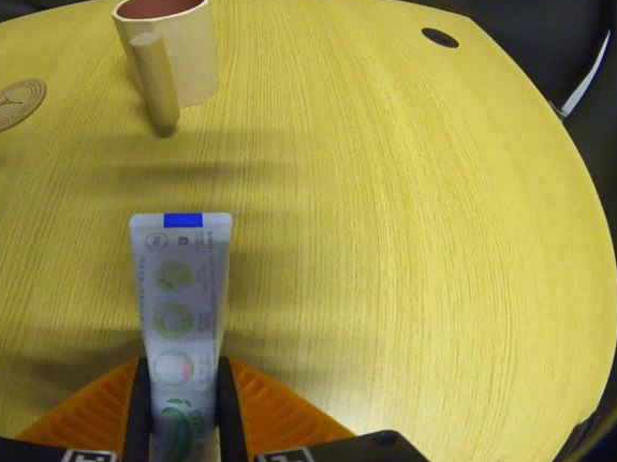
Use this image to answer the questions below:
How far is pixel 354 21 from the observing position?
1.267 feet

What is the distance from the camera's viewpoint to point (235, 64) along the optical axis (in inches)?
12.13

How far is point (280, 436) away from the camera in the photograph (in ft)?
0.29

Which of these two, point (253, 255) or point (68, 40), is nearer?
point (253, 255)

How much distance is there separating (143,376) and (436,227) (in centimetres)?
22.2

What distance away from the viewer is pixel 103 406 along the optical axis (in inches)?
3.45

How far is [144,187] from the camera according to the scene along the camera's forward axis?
0.23 m

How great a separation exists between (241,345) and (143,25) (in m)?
0.26

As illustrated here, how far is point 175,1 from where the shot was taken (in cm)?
22.0

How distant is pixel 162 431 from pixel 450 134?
13.18 inches

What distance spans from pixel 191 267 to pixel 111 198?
0.514 feet

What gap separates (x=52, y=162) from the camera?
0.733ft

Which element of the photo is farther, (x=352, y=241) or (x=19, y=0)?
(x=19, y=0)

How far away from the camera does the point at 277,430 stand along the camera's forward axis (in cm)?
9.2

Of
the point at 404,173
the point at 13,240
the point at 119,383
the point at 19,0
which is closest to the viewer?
the point at 119,383

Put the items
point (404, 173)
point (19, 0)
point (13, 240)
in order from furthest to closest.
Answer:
point (19, 0)
point (404, 173)
point (13, 240)

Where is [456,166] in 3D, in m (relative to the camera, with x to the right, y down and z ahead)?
(0.138, -0.059, 0.286)

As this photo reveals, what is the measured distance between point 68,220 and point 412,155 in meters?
0.28

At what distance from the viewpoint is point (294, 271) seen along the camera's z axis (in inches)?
8.60

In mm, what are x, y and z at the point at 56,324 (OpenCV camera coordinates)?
(-155, 74, 171)

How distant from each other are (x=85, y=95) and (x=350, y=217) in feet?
0.93

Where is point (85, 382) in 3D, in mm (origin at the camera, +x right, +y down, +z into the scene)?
(-125, 111, 160)
